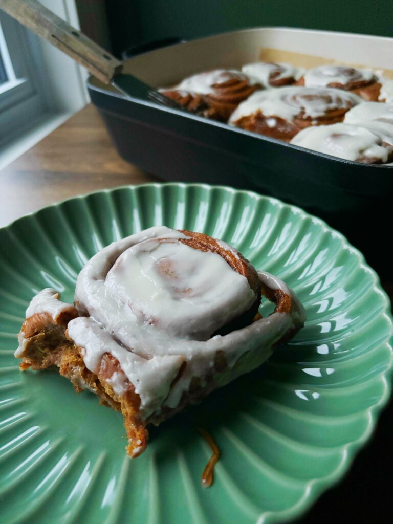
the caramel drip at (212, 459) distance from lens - 299 millimeters
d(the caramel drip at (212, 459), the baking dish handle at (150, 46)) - 476 millimeters
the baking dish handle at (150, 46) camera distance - 680 millimeters
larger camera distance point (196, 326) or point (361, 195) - Point (361, 195)
